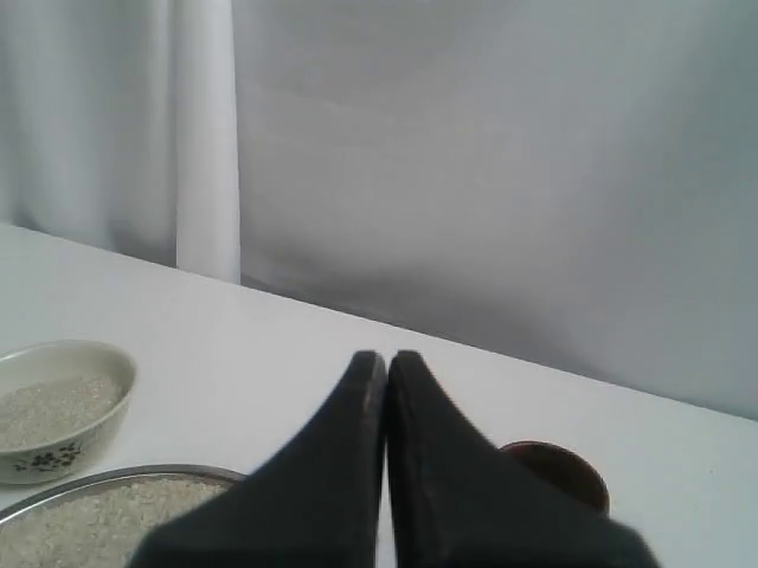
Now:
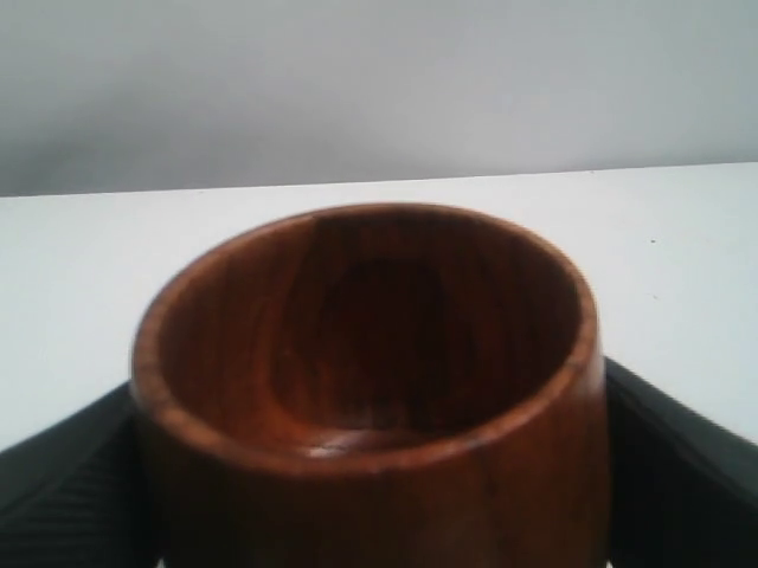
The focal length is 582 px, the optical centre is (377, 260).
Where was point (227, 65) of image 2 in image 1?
[473, 275]
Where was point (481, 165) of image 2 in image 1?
[617, 373]
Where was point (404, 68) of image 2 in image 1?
[579, 305]
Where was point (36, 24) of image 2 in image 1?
[376, 228]
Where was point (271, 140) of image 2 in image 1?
[485, 319]
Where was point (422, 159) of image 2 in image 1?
[578, 358]
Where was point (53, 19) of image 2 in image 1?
[386, 229]
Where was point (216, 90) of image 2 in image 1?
[461, 285]
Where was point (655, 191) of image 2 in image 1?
[720, 435]
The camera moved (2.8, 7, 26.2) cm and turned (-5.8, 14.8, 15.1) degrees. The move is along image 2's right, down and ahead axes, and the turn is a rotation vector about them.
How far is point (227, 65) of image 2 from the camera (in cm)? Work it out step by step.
In image 1: (473, 275)
Lens distortion: small
Corrected for the turn = (473, 275) rotated by (5.8, -14.8, -15.1) degrees = (316, 211)
Parallax in y = 211 − 65 = 146 px
Pixels from centre = 211 − 260 = -49 px
Depth = (focal length × move down − pixels from centre × move ahead) / parallax = (582 × 7 − (-49) × 26.2) / 146 = (4074 − (-1283.8)) / 146 = 5357.8 / 146 = 36.7 cm
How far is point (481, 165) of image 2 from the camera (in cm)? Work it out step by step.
In image 1: (617, 373)
Lens distortion: small
Corrected for the turn = (617, 373) rotated by (5.8, -14.8, -15.1) degrees = (466, 265)
Parallax in y = 265 − 165 = 100 px
Pixels from centre = 265 − 260 = 5 px
Depth = (focal length × move down − pixels from centre × move ahead) / parallax = (582 × 7 − 5 × 26.2) / 100 = (4074 − 131) / 100 = 3943 / 100 = 39.4 cm
